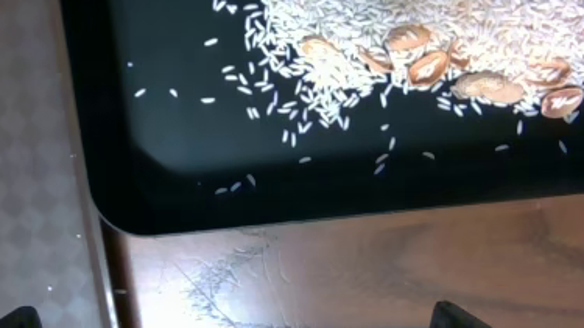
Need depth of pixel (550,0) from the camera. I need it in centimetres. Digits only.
24.5
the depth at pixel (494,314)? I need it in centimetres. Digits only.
26.9
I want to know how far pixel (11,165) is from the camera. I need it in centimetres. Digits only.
25.1
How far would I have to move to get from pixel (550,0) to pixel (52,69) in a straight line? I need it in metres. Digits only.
0.240
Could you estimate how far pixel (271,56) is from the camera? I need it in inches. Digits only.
9.7
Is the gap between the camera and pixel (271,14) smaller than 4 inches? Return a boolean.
false
